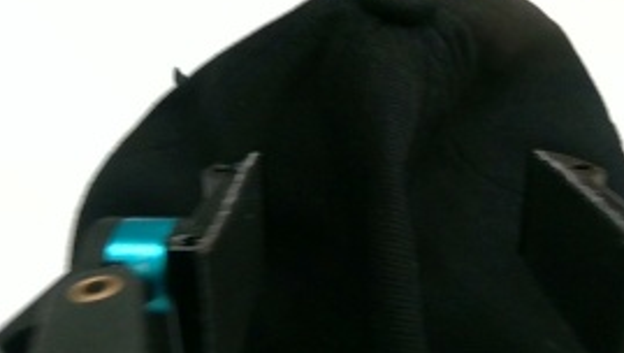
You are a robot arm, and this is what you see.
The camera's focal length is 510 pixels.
depth of the spot at pixel column 91, row 117 (cm): 27.1
depth of the spot at pixel column 601, row 75 (cm): 27.3
depth of the spot at pixel column 63, row 138 (cm): 25.7
